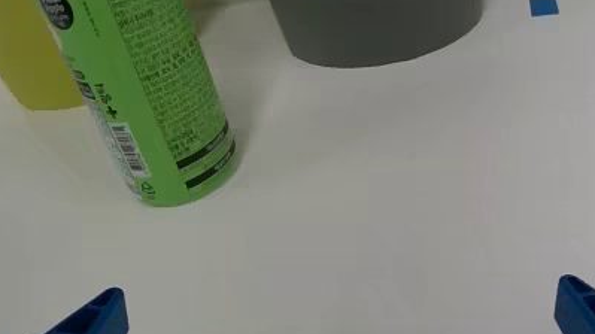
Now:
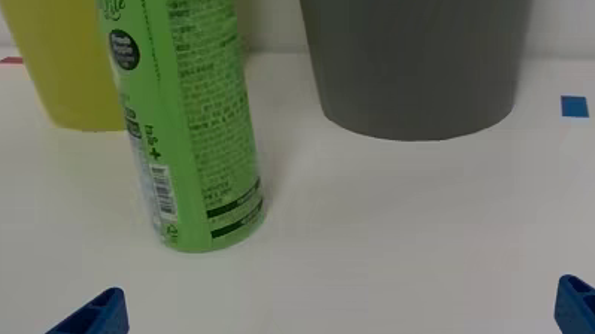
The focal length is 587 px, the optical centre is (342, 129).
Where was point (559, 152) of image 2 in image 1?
[530, 52]
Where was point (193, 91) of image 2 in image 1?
[136, 41]
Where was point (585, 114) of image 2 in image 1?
[554, 11]
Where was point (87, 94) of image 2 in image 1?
[48, 72]
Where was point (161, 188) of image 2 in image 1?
[126, 146]
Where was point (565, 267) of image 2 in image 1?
[543, 160]
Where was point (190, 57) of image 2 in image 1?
[125, 5]
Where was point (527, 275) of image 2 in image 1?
[504, 173]
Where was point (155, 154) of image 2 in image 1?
[112, 112]
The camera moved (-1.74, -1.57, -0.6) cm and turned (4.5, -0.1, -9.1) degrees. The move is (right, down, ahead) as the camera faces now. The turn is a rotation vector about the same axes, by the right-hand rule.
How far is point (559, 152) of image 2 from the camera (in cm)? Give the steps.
In image 1: (530, 52)
Lens distortion: small
Corrected for the turn = (530, 52) rotated by (-4.5, 0.1, 9.1) degrees = (536, 129)
Parallax in x = 536 - 559 = -23 px
Pixels from centre = 536 - 342 = 194 px
Depth = (focal length * move right - pixels from centre * move ahead) / parallax = (587 * (-1.74) - 194 * (-0.6)) / (-23) = (-1021.38 - (-116.4)) / (-23) = -904.98 / (-23) = 39.3 cm
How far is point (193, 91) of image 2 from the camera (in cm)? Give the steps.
In image 1: (136, 41)
Lens distortion: small
Corrected for the turn = (136, 41) rotated by (-4.5, 0.1, 9.1) degrees = (152, 57)
Parallax in x = 152 - 193 = -41 px
Pixels from centre = 152 - 342 = -190 px
Depth = (focal length * move right - pixels from centre * move ahead) / parallax = (587 * (-1.74) - (-190) * (-0.6)) / (-41) = (-1021.38 - 114) / (-41) = -1135.38 / (-41) = 27.7 cm
